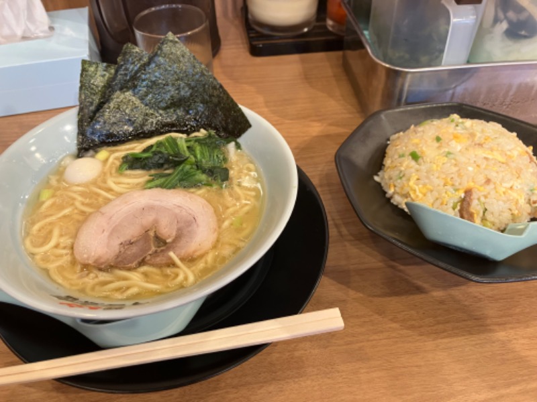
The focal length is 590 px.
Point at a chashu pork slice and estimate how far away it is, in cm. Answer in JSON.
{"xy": [146, 230], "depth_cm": 39.8}
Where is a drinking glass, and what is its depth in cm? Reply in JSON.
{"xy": [178, 26], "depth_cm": 59.2}
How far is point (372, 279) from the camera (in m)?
0.431
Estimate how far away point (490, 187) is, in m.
0.433
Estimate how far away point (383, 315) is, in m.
0.408
